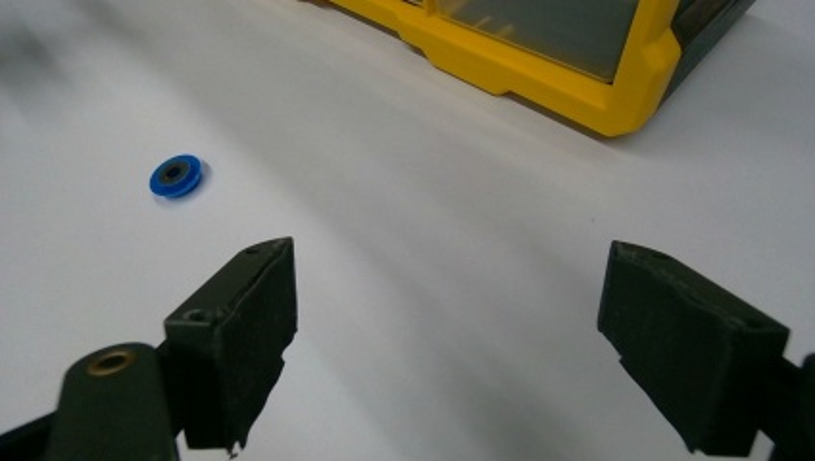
What width must the gripper clear to close on the blue disc at x=177, y=175?
2.8 cm
How far away does the blue disc at x=177, y=175 sit from the point where this was shot?
23.0 cm
